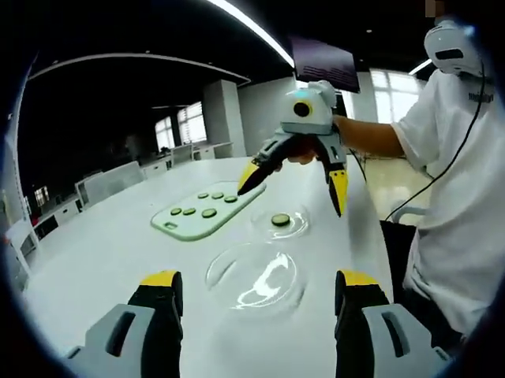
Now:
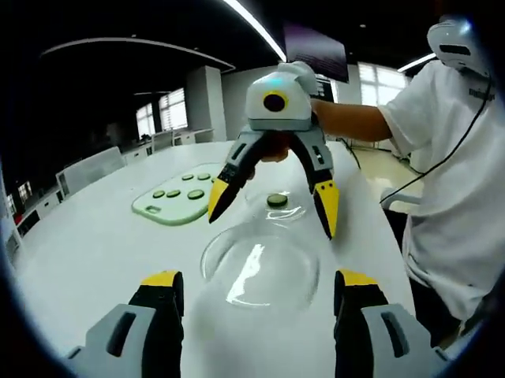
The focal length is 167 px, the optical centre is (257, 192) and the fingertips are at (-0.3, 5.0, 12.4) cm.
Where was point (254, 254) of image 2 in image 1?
[254, 268]
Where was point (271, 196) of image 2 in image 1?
[275, 216]
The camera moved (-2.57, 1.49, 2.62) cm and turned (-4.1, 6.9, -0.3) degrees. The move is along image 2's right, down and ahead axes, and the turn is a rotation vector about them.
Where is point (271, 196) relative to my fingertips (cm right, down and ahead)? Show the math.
Same point in image 1: (275, 216)
Lens distortion: small
Corrected for the turn = (275, 216) rotated by (4.1, -6.9, 0.3) degrees = (255, 204)
Parallax in x = 255 - 271 = -16 px
Pixels from centre = 255 - 257 = -2 px
Depth = (focal length × move right - pixels from centre × move ahead) / parallax = (167 × (-2.57) - (-2) × 2.62) / (-16) = (-429.19 - (-5.24)) / (-16) = -423.95 / (-16) = 26.5 cm
Right of the camera = (x - centre x) × depth / focal length = (271 - 257) × 26.5 / 167 = 2.2 cm
Down from the camera = (y - centre y) × depth / focal length = (196 - 192) × 26.5 / 167 = 0.6 cm
From the fingertips = (right, down, depth) - fingertips = (2.2, 0.6, 26.5) - (-0.3, 5.0, 12.4) = (2.5, -4.4, 14.1) cm
Between the fingers? no
